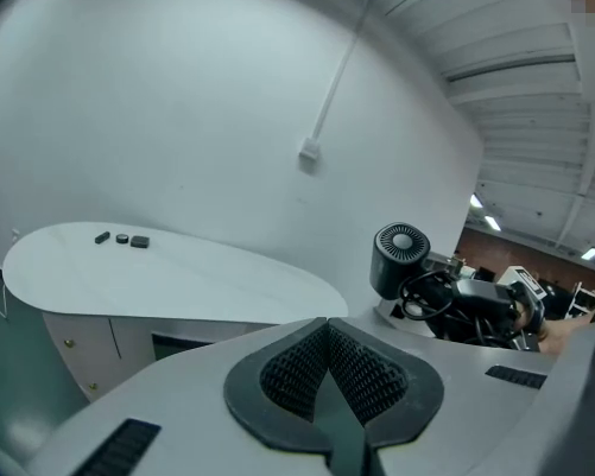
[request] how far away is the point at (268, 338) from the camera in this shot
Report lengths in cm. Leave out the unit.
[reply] 8.5
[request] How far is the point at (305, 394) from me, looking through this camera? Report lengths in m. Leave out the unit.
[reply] 0.081
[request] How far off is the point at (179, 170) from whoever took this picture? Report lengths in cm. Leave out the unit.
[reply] 74.4
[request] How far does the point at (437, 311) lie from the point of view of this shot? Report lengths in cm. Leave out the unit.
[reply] 16.3
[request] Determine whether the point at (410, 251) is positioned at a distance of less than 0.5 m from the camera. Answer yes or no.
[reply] yes
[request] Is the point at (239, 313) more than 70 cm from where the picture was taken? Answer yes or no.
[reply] no
